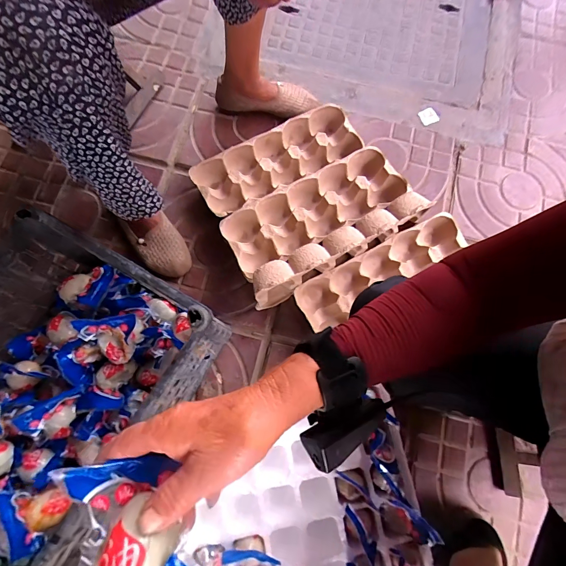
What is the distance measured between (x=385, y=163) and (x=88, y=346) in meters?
0.618

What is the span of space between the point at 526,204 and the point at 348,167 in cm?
40.8

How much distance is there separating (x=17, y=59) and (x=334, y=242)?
436 millimetres

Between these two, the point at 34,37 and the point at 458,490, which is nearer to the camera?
the point at 34,37

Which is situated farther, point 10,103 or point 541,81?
point 541,81

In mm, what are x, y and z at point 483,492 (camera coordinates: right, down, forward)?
(366, 381, 593)

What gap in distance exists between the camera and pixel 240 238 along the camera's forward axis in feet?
2.185

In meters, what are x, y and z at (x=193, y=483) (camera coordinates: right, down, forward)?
(-0.056, 0.125, 0.203)

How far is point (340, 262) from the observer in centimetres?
60.2

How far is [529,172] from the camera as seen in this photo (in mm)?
735

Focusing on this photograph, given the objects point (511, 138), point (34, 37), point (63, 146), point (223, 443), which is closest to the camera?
point (223, 443)

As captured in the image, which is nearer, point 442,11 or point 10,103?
point 10,103

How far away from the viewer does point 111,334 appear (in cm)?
51.2

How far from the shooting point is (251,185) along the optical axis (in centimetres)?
68.6

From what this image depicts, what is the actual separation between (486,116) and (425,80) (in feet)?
0.544

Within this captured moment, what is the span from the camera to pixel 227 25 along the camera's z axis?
1.797 feet

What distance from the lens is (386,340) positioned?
0.251 meters

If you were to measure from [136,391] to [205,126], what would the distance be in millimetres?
584

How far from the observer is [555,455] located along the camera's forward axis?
25.2 centimetres

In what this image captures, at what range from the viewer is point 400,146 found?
0.729 meters

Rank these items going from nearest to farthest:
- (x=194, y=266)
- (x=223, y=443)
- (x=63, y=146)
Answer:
(x=223, y=443), (x=63, y=146), (x=194, y=266)

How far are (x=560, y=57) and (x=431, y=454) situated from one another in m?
0.996

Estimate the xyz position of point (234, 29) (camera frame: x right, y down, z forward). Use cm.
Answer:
(-8.2, -42.4, 54.5)
